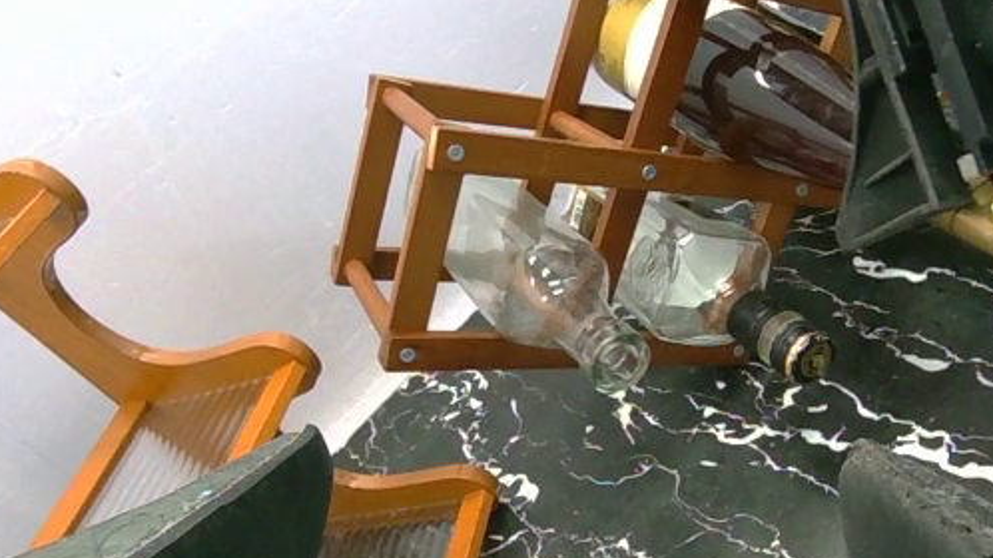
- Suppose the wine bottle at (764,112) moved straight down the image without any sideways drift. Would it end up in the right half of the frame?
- yes
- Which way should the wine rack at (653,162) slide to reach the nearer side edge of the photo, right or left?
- right
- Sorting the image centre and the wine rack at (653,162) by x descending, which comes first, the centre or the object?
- the object
